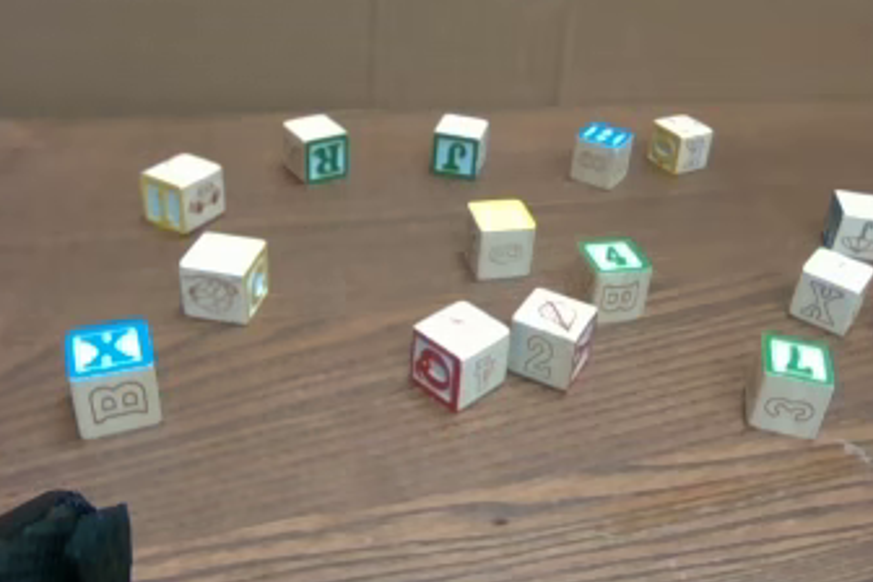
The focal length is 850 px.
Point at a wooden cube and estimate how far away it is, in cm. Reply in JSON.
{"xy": [463, 341], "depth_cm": 35.1}
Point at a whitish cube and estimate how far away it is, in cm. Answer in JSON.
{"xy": [554, 320], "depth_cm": 36.9}
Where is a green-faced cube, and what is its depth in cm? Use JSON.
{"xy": [791, 372], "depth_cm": 35.5}
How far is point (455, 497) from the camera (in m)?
0.317
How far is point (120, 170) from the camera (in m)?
0.509
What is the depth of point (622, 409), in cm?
37.1
